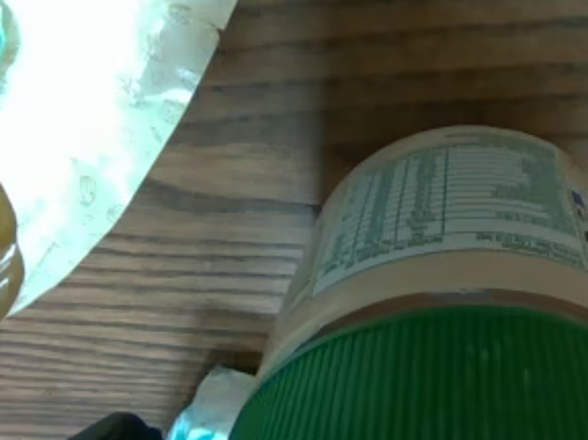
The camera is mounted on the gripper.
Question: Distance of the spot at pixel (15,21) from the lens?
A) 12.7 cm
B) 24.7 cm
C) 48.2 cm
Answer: A)

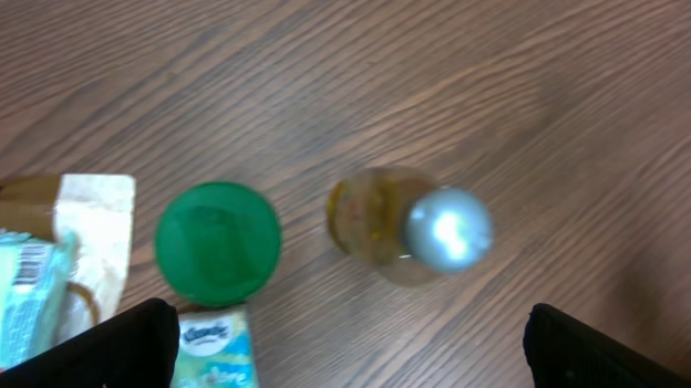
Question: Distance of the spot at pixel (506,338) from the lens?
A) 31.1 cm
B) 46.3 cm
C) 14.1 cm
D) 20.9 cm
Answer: A)

